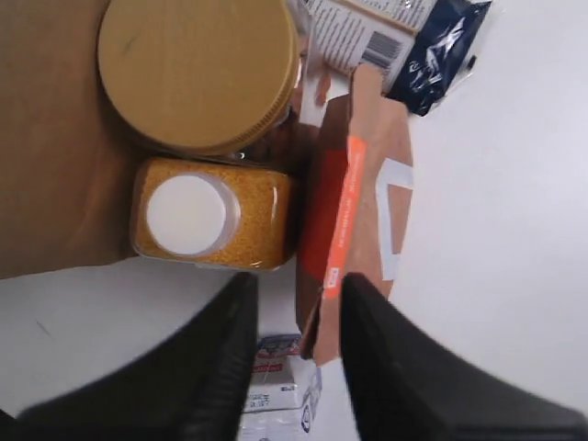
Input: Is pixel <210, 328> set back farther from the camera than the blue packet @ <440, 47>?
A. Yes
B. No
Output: B
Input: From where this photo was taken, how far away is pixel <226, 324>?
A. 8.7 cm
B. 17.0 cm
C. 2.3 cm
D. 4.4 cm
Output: A
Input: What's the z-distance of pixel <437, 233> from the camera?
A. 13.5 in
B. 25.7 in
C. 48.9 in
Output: A
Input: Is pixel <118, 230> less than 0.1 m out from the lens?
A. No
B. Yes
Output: A
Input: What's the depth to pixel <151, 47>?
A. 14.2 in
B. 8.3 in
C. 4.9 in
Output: B
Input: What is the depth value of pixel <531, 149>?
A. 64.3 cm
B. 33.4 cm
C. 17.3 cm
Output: B
